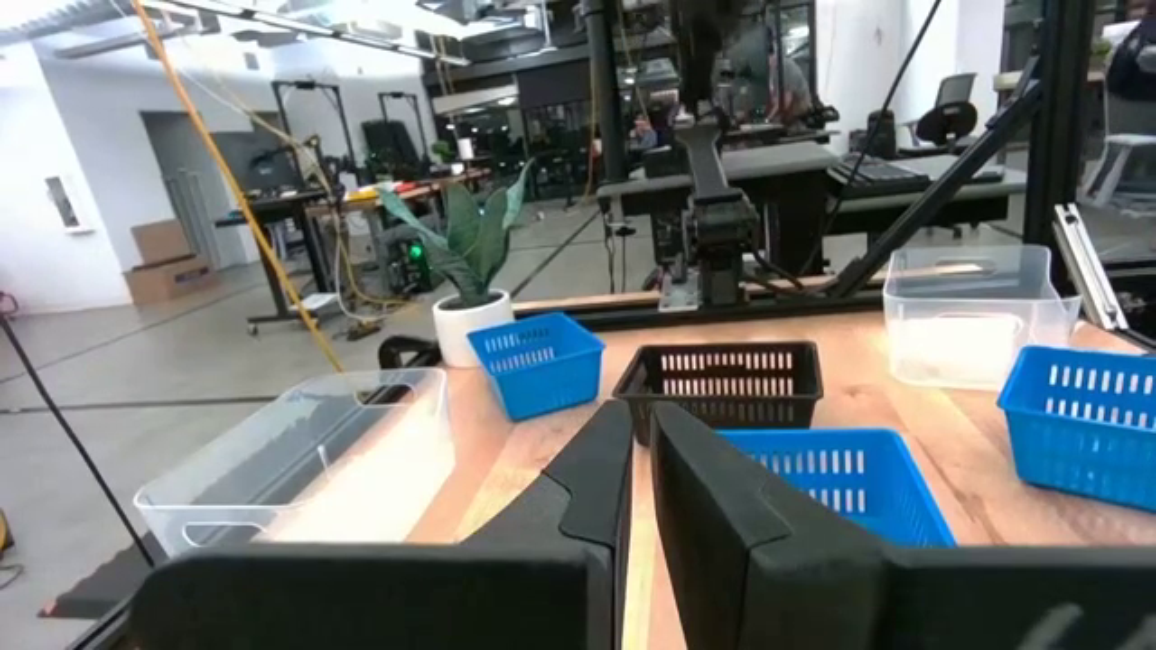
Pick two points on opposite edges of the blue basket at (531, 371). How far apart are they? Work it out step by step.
Actual span ~ 10.8 cm
Edges: (491, 378), (604, 347)
Span in pixels = sqrt((604 - 491)**2 + (378 - 347)**2) = 117 px
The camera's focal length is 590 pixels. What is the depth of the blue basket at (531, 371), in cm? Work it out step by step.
Depth = focal length * actual span / span in pixels = 590 * 10.8 / 117 = 54.5 cm
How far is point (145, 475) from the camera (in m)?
2.423
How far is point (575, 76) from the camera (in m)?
4.816
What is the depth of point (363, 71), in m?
5.127
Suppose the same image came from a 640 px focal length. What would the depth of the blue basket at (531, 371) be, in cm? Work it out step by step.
Depth = focal length * actual span / span in pixels = 640 * 10.8 / 117 = 59.1 cm
